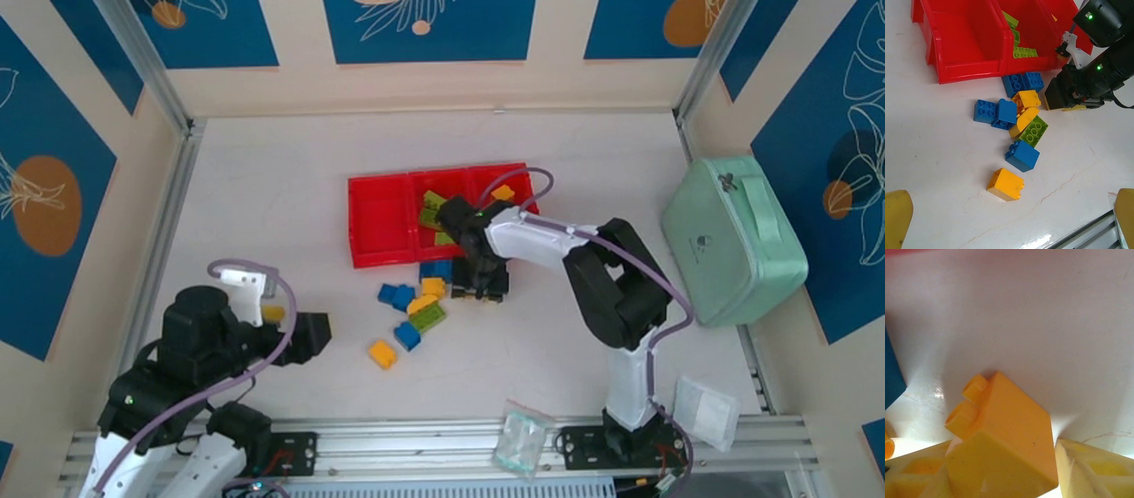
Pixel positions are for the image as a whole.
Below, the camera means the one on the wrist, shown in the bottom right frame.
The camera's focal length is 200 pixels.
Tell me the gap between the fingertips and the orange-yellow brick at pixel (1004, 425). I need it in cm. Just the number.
4
